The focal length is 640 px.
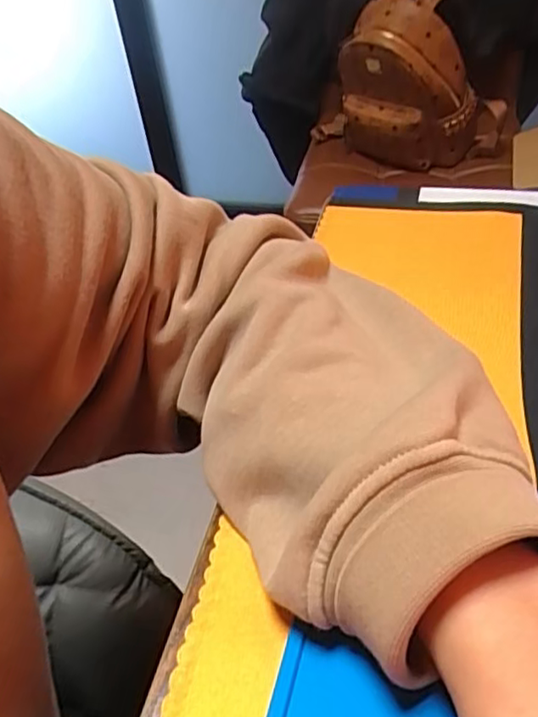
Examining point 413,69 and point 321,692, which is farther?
point 413,69

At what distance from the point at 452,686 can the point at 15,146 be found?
0.215m

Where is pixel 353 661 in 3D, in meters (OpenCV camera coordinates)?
(0.029, 0.102, 0.215)

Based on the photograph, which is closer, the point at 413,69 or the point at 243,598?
the point at 243,598

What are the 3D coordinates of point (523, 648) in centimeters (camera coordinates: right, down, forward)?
(6.9, 7.8, 17.0)

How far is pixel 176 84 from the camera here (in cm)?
170.6

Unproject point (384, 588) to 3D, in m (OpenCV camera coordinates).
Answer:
(0.033, 0.065, 0.180)

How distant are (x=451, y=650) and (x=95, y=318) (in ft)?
0.555

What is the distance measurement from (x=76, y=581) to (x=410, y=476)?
0.384 metres

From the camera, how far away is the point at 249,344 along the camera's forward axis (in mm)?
264

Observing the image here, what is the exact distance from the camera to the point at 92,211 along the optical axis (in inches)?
9.63

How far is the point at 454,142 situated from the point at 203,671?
1052 mm

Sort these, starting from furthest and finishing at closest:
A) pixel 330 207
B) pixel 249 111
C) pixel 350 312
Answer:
pixel 249 111
pixel 330 207
pixel 350 312

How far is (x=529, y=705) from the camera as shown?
0.529 ft

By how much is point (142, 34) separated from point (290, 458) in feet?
5.560

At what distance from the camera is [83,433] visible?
31.8 centimetres

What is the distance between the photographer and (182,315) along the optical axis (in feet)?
0.910

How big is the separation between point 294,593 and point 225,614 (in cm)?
3.9

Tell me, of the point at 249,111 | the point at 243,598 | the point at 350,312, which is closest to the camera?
the point at 243,598

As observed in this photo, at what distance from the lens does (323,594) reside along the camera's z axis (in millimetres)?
201

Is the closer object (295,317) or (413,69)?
(295,317)

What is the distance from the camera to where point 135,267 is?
0.259 m

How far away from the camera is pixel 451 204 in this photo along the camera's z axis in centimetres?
43.2
